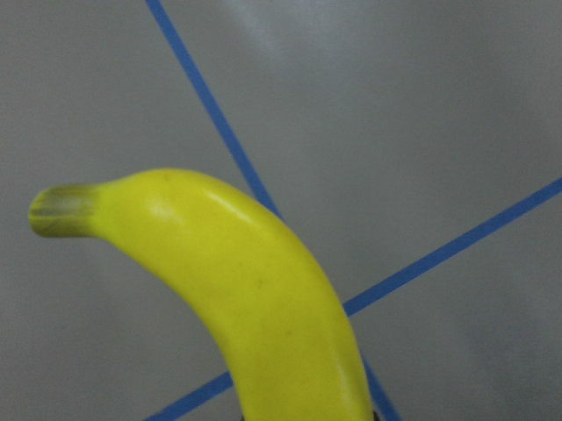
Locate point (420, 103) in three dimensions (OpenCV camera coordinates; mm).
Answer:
(116, -91, 340)

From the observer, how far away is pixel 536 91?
35.9 centimetres

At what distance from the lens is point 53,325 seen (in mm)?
269

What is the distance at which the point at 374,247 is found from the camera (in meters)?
0.31

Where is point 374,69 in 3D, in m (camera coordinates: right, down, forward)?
(0.078, -0.120, 0.342)

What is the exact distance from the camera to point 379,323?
296 mm

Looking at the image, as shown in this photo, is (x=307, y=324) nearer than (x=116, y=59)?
Yes

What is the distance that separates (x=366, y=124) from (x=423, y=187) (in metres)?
0.07

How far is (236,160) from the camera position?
0.31m

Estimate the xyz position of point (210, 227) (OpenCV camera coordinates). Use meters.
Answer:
(-0.019, 0.004, 0.110)

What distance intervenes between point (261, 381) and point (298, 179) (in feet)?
0.72

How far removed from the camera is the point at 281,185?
310 millimetres

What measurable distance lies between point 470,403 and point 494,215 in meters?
0.14

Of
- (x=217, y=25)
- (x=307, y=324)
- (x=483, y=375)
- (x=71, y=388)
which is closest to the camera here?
(x=307, y=324)

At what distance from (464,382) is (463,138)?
191 millimetres

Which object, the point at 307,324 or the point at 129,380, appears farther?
the point at 129,380

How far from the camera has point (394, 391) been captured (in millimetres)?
287

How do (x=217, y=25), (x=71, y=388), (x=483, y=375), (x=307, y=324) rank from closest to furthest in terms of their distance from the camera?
1. (x=307, y=324)
2. (x=71, y=388)
3. (x=483, y=375)
4. (x=217, y=25)

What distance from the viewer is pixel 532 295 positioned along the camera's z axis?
1.035 feet

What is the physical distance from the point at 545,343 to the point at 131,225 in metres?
0.32

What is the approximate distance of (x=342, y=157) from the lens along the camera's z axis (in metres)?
0.32

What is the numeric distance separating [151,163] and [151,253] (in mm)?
202

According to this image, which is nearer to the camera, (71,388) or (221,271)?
(221,271)
